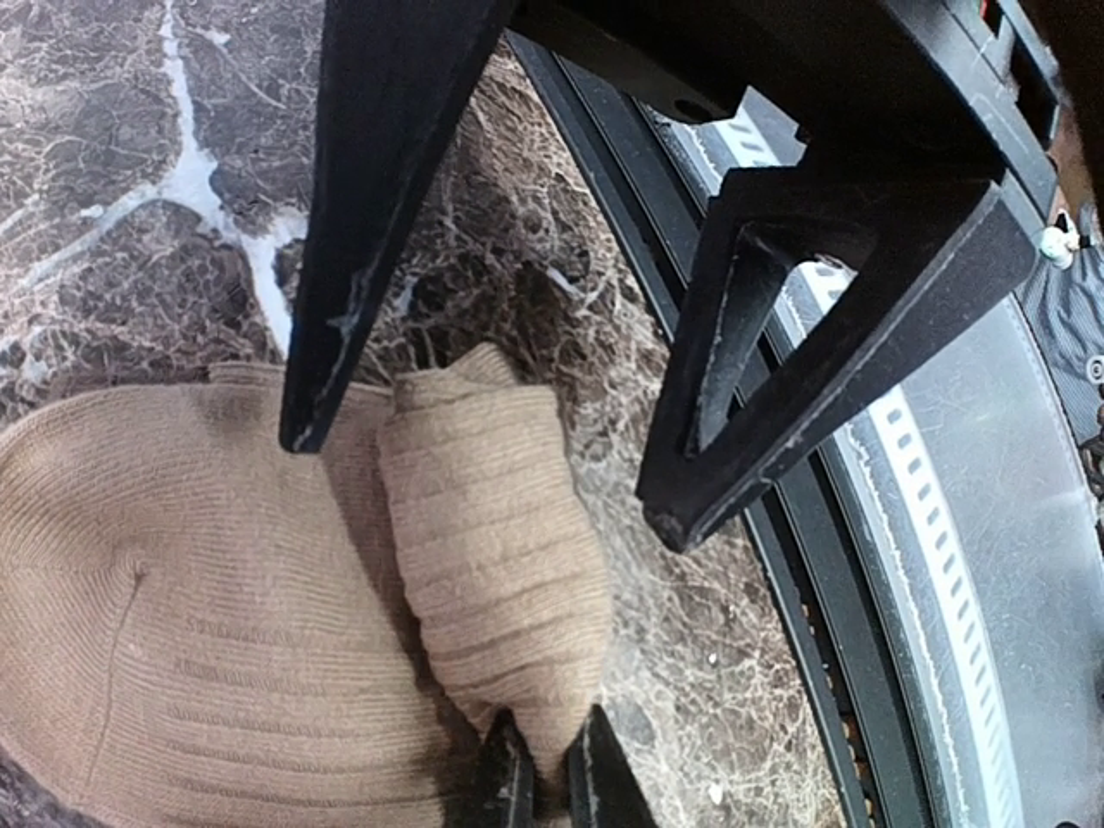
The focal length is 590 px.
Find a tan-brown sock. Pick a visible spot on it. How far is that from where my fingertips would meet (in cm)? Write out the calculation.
Where the fingertips would meet: pixel (550, 725), depth ≈ 9.0 cm
Tan-brown sock: pixel (495, 542), depth ≈ 8.6 cm
Ahead = object depth - fingertip depth = 8.6 - 9.0 = -0.4 cm
Right of the fingertips ≈ -0.8 cm
Down from the fingertips ≈ -3.3 cm
Straight-line distance = √(ahead² + right² + down²) = √((-0.4)² + (-0.8)² + (-3.3)²) = 3.4 cm
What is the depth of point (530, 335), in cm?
13.9
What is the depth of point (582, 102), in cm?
18.9
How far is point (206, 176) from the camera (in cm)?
11.2
